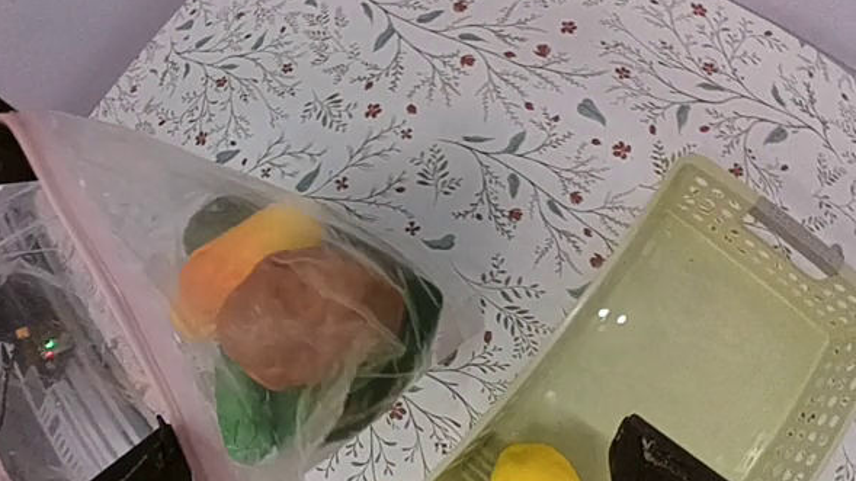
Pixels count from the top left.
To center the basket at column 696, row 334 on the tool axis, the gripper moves 23.3 centimeters right and 14.3 centimeters down.
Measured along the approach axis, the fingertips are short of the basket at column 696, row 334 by 18.4 centimeters.
